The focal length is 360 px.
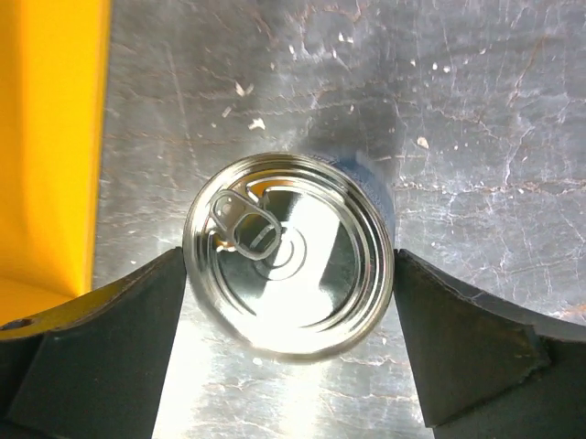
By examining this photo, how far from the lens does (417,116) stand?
0.756ft

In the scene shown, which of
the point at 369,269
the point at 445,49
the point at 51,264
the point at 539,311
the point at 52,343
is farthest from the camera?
the point at 51,264

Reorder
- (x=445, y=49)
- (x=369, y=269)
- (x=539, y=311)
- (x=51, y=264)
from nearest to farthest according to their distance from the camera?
1. (x=369, y=269)
2. (x=445, y=49)
3. (x=539, y=311)
4. (x=51, y=264)

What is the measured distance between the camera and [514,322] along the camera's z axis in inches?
2.98

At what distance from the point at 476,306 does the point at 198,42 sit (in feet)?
0.736

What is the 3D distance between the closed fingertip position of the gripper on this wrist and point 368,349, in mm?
185

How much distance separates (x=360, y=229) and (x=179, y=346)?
24.8cm

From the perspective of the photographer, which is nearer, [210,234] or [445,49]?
[210,234]

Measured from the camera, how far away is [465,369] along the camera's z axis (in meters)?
0.087

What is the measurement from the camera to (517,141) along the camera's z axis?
9.01 inches

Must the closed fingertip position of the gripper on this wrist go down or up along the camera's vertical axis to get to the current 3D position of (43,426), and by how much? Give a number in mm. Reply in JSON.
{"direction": "down", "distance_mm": 22}

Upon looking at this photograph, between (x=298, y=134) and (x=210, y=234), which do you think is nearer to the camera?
(x=210, y=234)

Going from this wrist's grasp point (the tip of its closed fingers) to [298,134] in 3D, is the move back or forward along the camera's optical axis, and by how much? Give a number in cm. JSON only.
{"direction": "forward", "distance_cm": 9.3}

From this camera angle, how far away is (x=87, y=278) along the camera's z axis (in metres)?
0.298

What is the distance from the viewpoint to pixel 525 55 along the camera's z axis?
0.212 m

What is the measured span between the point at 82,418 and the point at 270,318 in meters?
0.076

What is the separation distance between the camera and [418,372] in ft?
0.388

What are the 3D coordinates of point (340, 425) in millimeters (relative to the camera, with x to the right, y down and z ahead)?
(44, 191, 329)

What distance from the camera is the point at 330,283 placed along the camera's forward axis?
0.458ft

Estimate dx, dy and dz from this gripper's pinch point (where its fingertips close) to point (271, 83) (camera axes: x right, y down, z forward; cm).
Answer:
(-1.2, -10.7, 8.4)

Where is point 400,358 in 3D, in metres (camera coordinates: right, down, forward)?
(0.090, 0.115, 0.296)

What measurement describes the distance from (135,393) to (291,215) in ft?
0.251

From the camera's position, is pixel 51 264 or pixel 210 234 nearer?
pixel 210 234

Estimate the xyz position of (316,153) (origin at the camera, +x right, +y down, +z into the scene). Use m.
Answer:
(0.016, -0.046, 0.245)

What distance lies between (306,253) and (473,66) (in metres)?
0.170

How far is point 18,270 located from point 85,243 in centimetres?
6.6

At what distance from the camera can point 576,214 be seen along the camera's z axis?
24.0 centimetres
